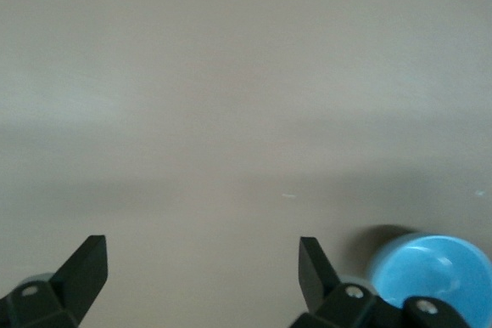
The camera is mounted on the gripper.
Q: From the tips of the fingers, how far forward along the approach axis is the blue bowl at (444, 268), in centimetres? Just the number.
A: 20.4
Q: Determine the left-right offset of the blue bowl from the fingertips. Answer in centimetres.
A: right 26.5
